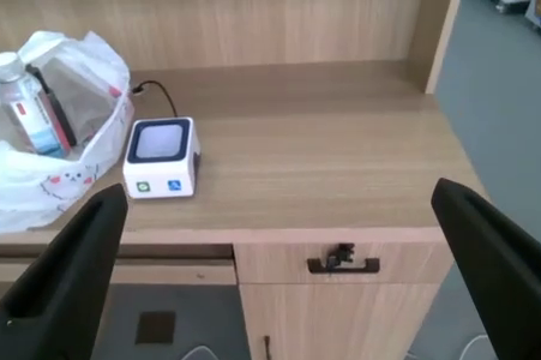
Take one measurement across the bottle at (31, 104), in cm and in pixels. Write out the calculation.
Actual span ≈ 5.4 cm
Edge pixels: (10, 116), (47, 96)
Span in the image = √((47 - 10)² + (116 - 96)²) = 42 px
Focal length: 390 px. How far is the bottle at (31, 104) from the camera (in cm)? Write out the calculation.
Distance from the camera = focal length · actual span / span in the image = 390 · 5.4 / 42 = 50.1 cm
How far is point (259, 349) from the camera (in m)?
0.831
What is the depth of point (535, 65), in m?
2.023
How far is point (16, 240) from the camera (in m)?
0.553
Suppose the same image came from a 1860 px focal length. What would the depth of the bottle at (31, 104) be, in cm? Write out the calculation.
Distance from the camera = focal length · actual span / span in the image = 1860 · 5.4 / 42 = 239.1 cm
